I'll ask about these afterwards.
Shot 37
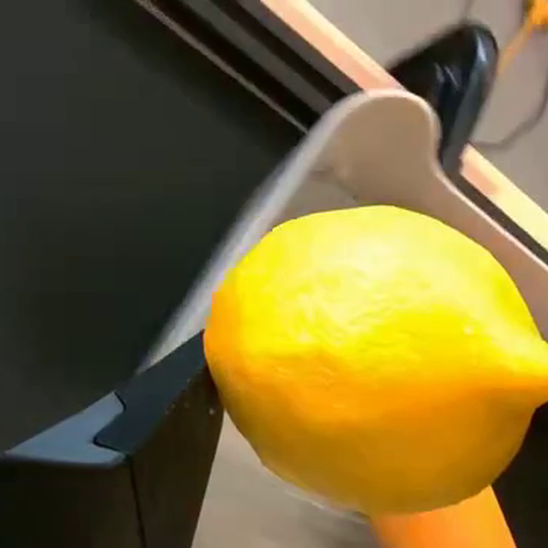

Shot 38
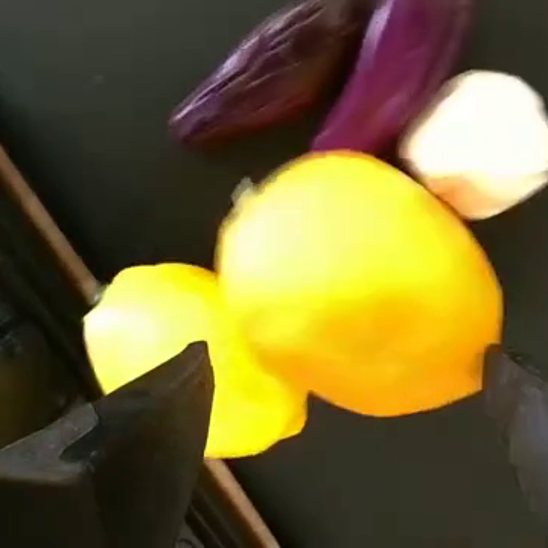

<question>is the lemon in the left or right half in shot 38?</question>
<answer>right</answer>
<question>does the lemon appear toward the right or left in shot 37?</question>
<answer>right</answer>
